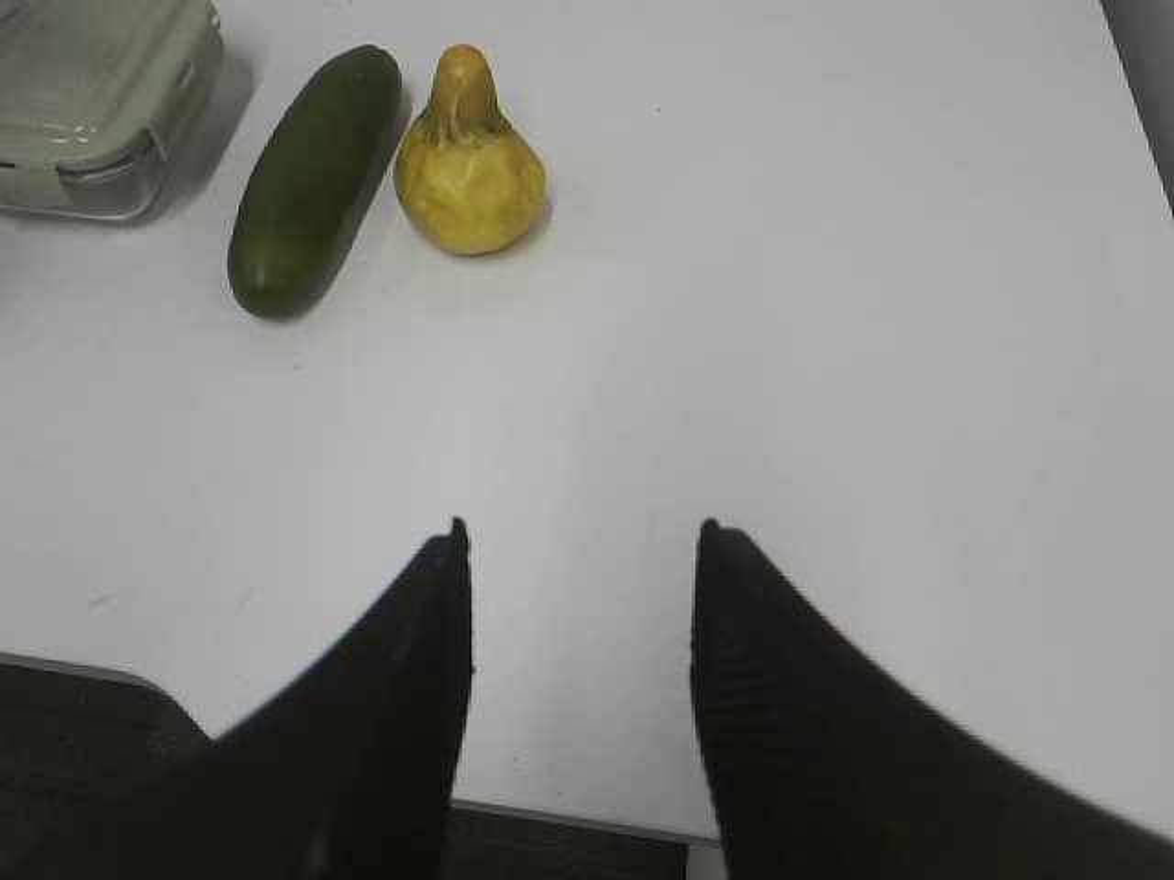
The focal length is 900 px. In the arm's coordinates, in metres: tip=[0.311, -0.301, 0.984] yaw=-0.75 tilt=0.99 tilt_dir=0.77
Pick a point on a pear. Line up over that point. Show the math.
Pear: pixel (470, 182)
Where the gripper would land: (525, 822)
Offset right in the picture: about -0.029 m
Offset up in the picture: about 0.253 m
Picture right, in the arm's axes = (cos(yaw), sin(yaw)) = (cos(-0.75), sin(-0.75)) = (0.732, -0.682)
Picture up, in the arm's axes = (-sin(yaw), cos(yaw)) = (0.682, 0.732)
Move = offset right * picture right + offset up * picture up = -0.029 * (0.732, -0.682) + 0.253 * (0.682, 0.732) = (0.151, 0.205) m
Goal = tip + move = (0.311, -0.301) + (0.151, 0.205) = (0.462, -0.096) m
Distance to move = sqrt(0.151^2 + 0.205^2) = 0.255 m
Lined up already (within 0.02 m)? 0.255 >= 0.02, so no
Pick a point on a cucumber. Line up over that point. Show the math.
Cucumber: pixel (323, 160)
Where the gripper would land: (525, 822)
Offset right in the picture: about -0.098 m
Offset up in the picture: about 0.280 m
Picture right, in the arm's axes = (cos(yaw), sin(yaw)) = (cos(-0.75), sin(-0.75)) = (0.732, -0.682)
Picture up, in the arm's axes = (-sin(yaw), cos(yaw)) = (0.682, 0.732)
Move = offset right * picture right + offset up * picture up = -0.098 * (0.732, -0.682) + 0.280 * (0.682, 0.732) = (0.119, 0.272) m
Goal = tip + move = (0.311, -0.301) + (0.119, 0.272) = (0.430, -0.029) m
Distance to move = sqrt(0.119^2 + 0.272^2) = 0.297 m
Lined up already (within 0.02 m)? 0.297 >= 0.02, so no
